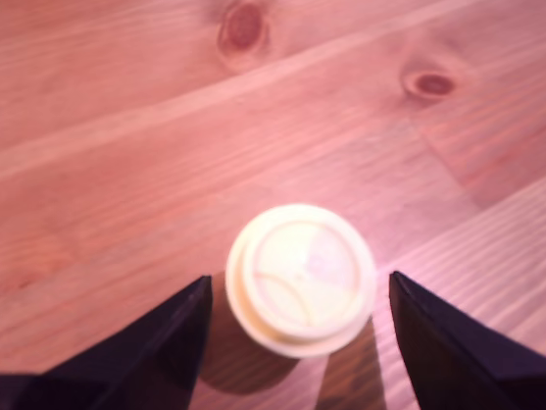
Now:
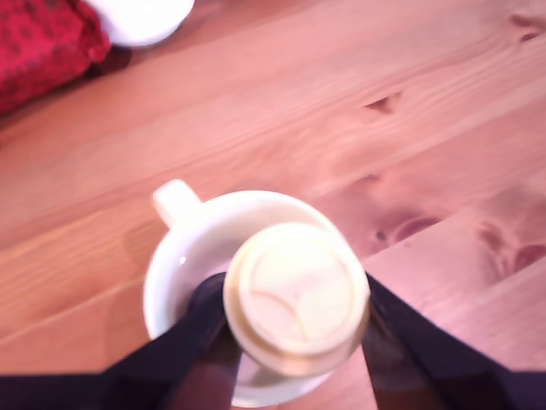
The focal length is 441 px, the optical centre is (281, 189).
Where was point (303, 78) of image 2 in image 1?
out of view
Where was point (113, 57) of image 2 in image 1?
out of view
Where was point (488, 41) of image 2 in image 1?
out of view
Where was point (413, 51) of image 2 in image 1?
out of view
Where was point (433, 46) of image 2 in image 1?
out of view
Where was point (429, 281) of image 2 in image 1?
out of view
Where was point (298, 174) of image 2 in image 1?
out of view
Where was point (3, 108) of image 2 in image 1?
out of view
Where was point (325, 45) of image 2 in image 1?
out of view
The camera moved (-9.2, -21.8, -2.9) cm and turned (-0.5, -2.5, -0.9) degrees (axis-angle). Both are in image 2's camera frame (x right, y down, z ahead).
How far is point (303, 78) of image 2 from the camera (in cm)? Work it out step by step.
Same point in image 1: out of view, so can't triangulate
Depth by eye ≈ 31.5 cm
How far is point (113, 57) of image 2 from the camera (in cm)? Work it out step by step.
Same point in image 1: out of view, so can't triangulate
Depth by eye ≈ 30.9 cm
